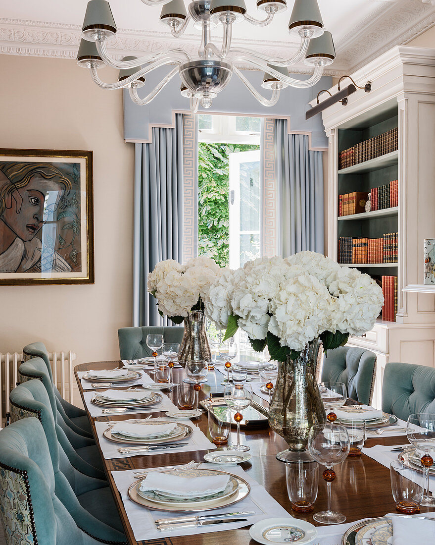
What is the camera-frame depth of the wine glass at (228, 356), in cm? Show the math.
Opposite edges: (219, 345), (229, 380)
True span parallel to the image plane ≈ 15.9 cm
Span in pixels = √((229 − 219)² + (380 − 345)²) = 36 px
Focal length ≈ 530 px
Distance = focal length × true span ÷ span in pixels = 530 × 15.9 ÷ 36 = 234.1 cm
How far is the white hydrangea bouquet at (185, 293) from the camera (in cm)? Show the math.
Opposite edges: (148, 274), (221, 274)
True span parallel to the image plane ≈ 32.6 cm
Span in pixels = 221 − 148 = 73 px
Distance = focal length × true span ÷ span in pixels = 530 × 32.6 ÷ 73 = 236.7 cm
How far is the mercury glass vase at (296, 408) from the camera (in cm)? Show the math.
Opposite edges: (303, 350), (312, 461)
True span parallel to the image plane ≈ 30.3 cm
Span in pixels = √((312 − 303)² + (461 − 350)²) = 111 px
Distance = focal length × true span ÷ span in pixels = 530 × 30.3 ÷ 111 = 144.7 cm
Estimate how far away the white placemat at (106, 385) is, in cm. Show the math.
Opposite edges: (80, 380), (152, 379)
True span parallel to the image plane ≈ 33.5 cm
Span in pixels = √((152 − 80)² + (380 − 379)²) = 72 px
Distance = focal length × true span ÷ span in pixels = 530 × 33.5 ÷ 72 = 246.6 cm
